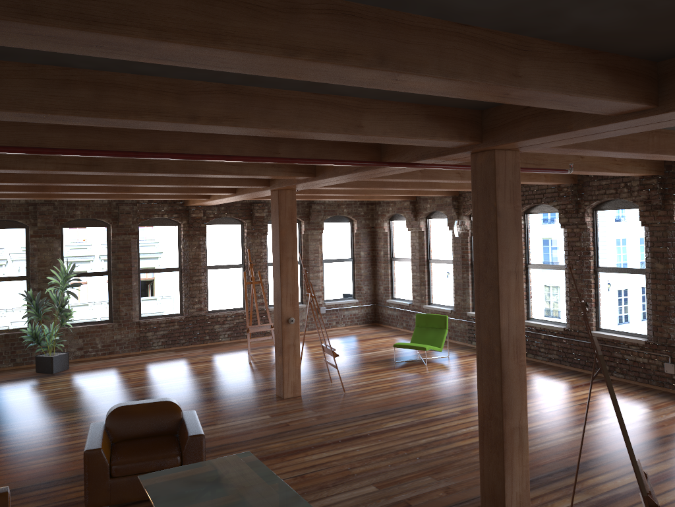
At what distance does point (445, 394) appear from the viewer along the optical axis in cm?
861

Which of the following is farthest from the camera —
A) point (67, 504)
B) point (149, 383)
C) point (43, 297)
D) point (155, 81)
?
point (43, 297)

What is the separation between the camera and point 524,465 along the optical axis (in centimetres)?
487

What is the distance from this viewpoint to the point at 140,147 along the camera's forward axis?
4825 mm

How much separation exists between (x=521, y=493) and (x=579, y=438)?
222cm

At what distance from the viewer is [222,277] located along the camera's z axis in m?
13.3

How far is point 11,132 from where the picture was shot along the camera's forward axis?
437 centimetres

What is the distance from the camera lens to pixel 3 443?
703 centimetres

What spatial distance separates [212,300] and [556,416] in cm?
807

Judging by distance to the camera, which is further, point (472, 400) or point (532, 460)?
point (472, 400)

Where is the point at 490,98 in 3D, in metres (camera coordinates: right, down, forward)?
(0.81, -0.67, 3.09)

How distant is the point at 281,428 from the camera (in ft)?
24.0

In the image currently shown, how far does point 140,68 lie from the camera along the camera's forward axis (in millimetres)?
3293

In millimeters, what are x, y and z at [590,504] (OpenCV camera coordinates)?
(2215, 2428, 5103)

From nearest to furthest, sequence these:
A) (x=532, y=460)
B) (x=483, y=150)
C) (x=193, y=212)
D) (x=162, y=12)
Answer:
(x=162, y=12)
(x=483, y=150)
(x=532, y=460)
(x=193, y=212)

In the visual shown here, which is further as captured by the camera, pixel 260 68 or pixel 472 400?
pixel 472 400

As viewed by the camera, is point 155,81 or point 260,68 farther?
point 155,81

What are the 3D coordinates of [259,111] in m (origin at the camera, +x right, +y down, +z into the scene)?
(-0.50, -0.74, 3.77)

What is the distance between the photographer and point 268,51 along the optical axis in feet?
7.29

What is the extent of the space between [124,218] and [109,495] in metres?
7.60

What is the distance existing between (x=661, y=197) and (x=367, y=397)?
512 cm

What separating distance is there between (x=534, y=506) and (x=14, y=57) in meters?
5.18

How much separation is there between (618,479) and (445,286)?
24.5 ft
